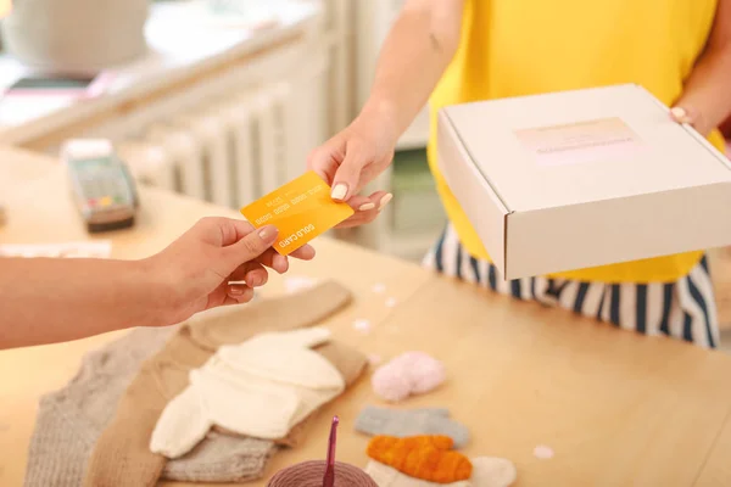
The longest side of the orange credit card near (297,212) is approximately 0.09 m.
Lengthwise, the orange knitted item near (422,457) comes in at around 0.10 m.
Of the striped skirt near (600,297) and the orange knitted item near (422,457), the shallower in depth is the orange knitted item.
